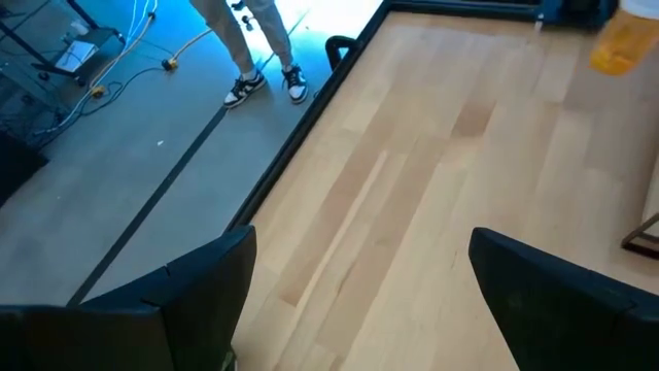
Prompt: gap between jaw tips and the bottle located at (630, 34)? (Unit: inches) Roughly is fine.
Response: 13 in

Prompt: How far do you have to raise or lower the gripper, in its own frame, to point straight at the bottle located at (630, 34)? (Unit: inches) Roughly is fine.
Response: 3 in up

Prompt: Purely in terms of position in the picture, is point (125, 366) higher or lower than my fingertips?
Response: lower

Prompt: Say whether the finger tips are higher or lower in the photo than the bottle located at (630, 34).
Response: lower

